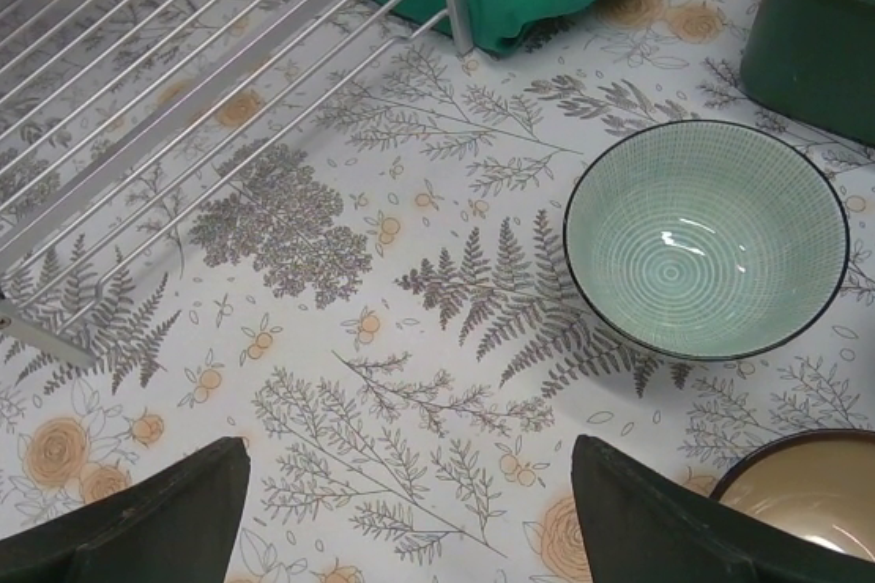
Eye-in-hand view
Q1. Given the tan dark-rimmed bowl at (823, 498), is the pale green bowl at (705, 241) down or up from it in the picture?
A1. up

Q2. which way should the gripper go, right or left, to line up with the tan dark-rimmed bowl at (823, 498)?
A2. right

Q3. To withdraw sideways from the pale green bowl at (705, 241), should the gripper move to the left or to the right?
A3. left

